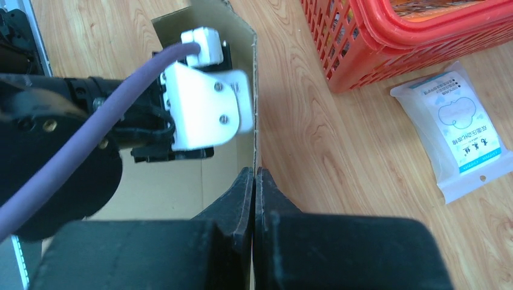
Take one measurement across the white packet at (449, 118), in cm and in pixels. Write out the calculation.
Real size ≈ 15.9 cm
Opposite edges: (428, 77), (483, 184)
Apparent size = √((483 - 428)² + (184 - 77)²) = 120 px
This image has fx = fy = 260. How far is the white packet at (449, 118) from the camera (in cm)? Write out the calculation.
Depth = focal length · real size / apparent size = 260 · 15.9 / 120 = 34.5 cm
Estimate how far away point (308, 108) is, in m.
0.385
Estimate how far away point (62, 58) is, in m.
0.423
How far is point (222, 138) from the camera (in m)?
0.164
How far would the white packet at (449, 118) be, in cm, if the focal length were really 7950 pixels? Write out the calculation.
Depth = focal length · real size / apparent size = 7950 · 15.9 / 120 = 1053.4 cm
